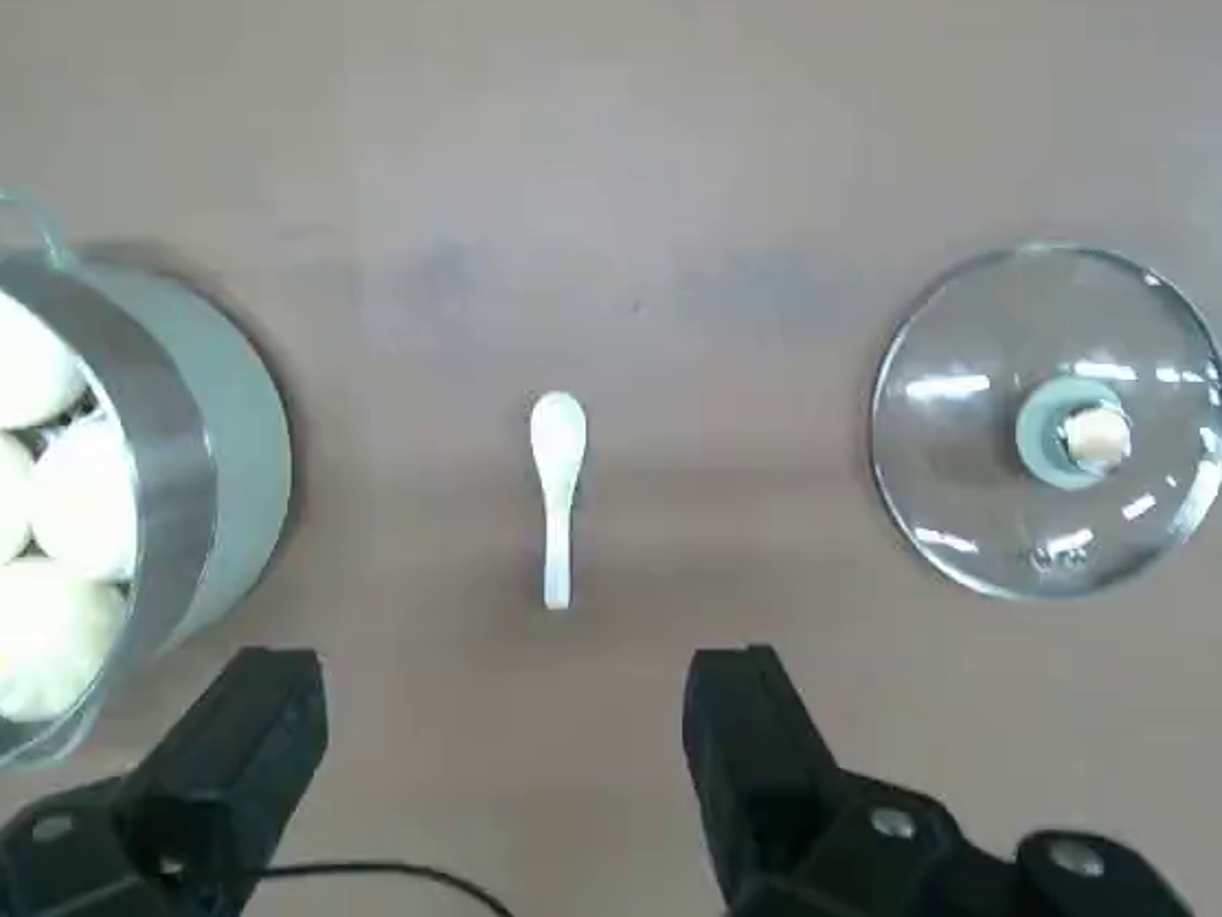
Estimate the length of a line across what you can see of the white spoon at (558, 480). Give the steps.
Real span ~ 14.2 cm
Opposite edges: (558, 393), (558, 608)
Span in pixels = 608 - 393 = 215 px
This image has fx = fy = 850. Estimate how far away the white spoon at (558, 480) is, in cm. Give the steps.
Distance = focal length * real span / span in pixels = 850 * 14.2 / 215 = 56.1 cm
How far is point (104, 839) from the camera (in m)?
0.088
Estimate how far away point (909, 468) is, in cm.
56.0
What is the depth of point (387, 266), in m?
0.555
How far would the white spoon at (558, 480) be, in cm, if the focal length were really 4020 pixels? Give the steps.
Distance = focal length * real span / span in pixels = 4020 * 14.2 / 215 = 265.5 cm
